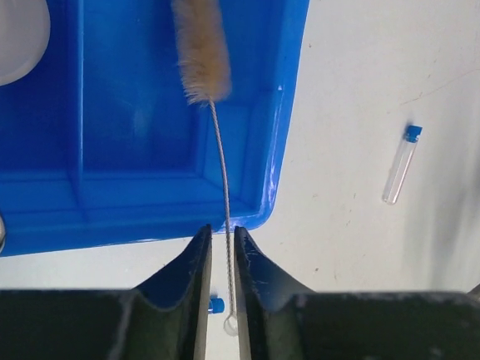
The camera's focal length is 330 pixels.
Q1. Which way, right or left, should the white dish at (2, 28) be shifted to be centred horizontally in the image?
a. left b. right
A1. b

Q2. In camera terms, the target is the thin brush at (201, 45): what left/right, up/down and forward/back move should the white dish at (2, 28) make to get there?
a. left by 8 centimeters / down by 0 centimeters / forward by 2 centimeters b. right by 8 centimeters / down by 0 centimeters / forward by 2 centimeters
A2. b

